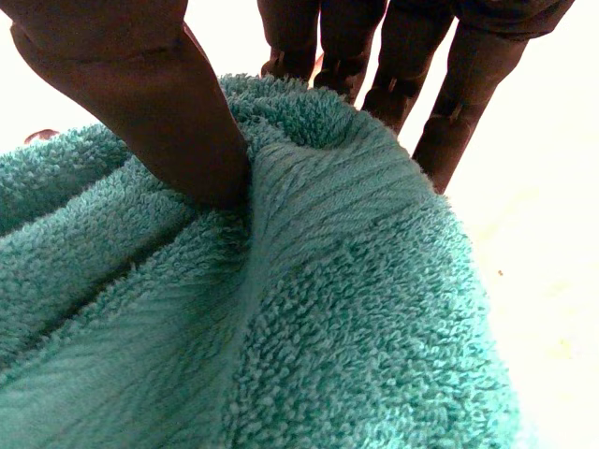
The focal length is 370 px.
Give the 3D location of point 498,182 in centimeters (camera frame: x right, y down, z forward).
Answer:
(35.2, -6.7, 63.8)

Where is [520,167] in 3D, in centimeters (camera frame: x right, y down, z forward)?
(38.4, -9.2, 62.5)

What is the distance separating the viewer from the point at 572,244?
55.8 cm

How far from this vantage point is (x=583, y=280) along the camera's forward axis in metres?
0.54

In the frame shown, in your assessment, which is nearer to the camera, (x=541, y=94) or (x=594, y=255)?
(x=594, y=255)

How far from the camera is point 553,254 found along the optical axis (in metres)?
0.57

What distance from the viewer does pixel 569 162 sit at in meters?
0.59

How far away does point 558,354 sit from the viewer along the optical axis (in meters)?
0.53

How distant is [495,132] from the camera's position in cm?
66.3

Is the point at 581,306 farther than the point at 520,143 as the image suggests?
No

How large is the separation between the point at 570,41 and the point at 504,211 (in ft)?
1.06

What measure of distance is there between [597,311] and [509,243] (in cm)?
14.7

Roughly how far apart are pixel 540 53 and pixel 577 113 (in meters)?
0.14

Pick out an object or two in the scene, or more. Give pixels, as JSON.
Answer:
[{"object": "green towel", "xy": [309, 310]}]

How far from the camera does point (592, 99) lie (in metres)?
0.59

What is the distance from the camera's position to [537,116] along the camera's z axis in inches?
24.91

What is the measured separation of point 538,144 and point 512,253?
19.4 cm
